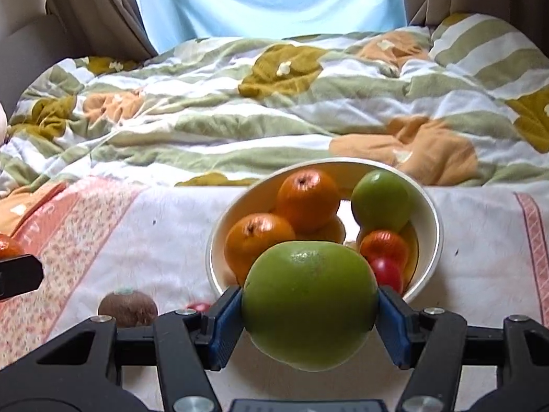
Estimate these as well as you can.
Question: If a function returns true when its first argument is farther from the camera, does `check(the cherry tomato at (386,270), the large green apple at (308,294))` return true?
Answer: Yes

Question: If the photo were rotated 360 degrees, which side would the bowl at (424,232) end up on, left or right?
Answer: Right

